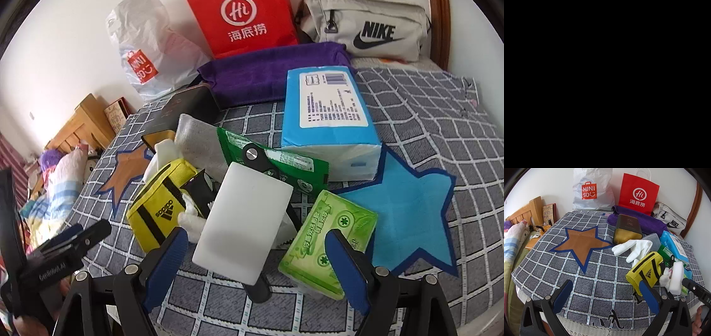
Input: What's the camera's distance to the white Miniso bag located at (592,190)?
[a] 28.2 cm [b] 54.2 cm
Output: a
Input: The dark tin box located at (627,229) is how far from the camera?
[a] 10.9 cm [b] 35.1 cm [c] 6.0 cm [d] 19.5 cm
Output: d
Input: Determine whether the white glove located at (633,248) is positioned farther from the camera than the checked bedspread located at (594,284).
[a] No [b] Yes
Output: b
Input: I want to know how far the blue tissue pack located at (673,245) is from the camera.
[a] 4.7 cm [b] 20.8 cm [c] 9.8 cm
Output: b
